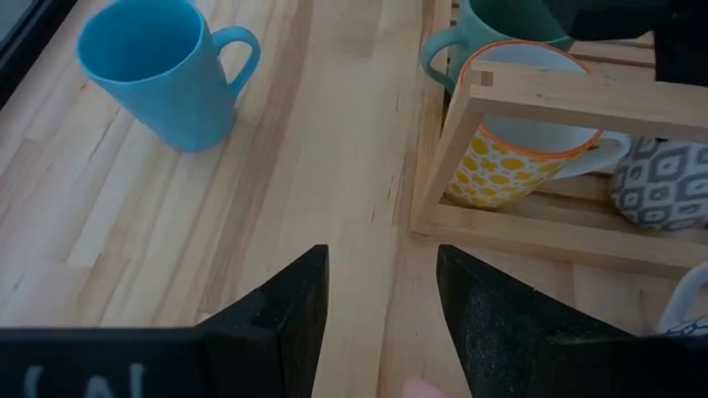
Which arrow key, left or right, moves a cursor on this image from the yellow-dotted mug seen at column 524, row 153 toward the grey-patterned mug seen at column 659, row 180?
right
To get the grey-patterned mug seen at column 659, row 180 centred in the shot as soon as possible, should the camera turn right or left?
right
After mirroring the image top-to-bottom, on which side of the gripper, right or left, would the yellow-dotted mug seen at column 524, row 153 sit?
right
